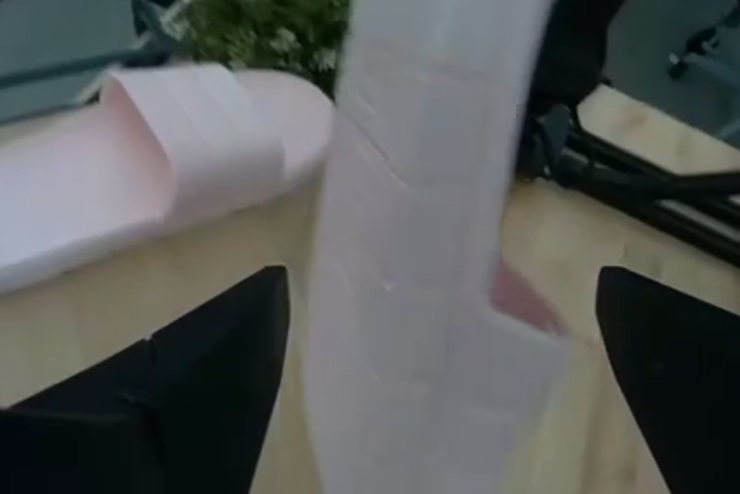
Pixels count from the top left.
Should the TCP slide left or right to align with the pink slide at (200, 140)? left
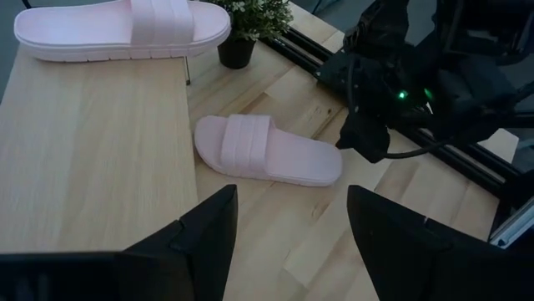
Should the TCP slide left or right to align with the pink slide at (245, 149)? left
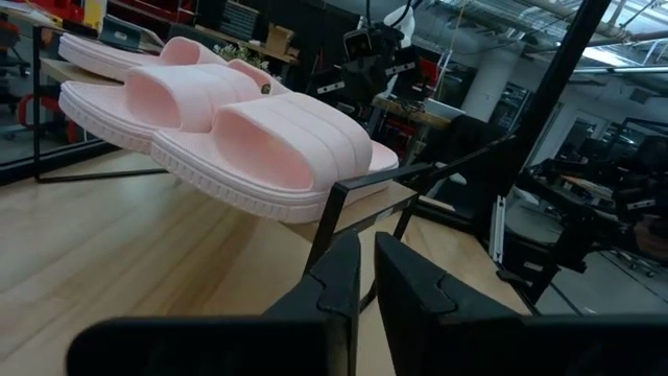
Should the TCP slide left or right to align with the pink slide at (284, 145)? left
